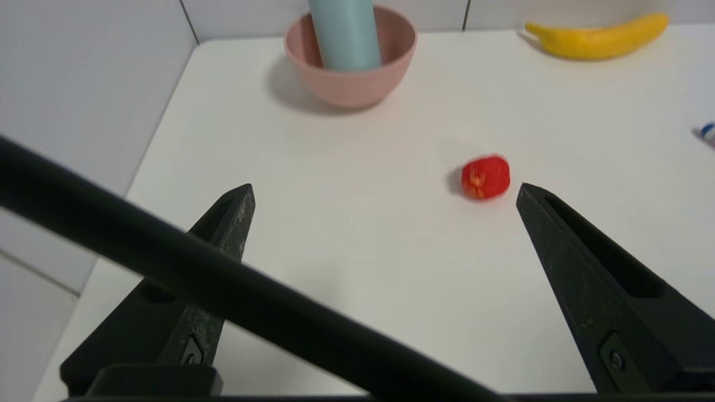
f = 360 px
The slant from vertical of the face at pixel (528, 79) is 90 degrees.
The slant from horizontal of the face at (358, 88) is 79 degrees.
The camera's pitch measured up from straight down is 36 degrees.
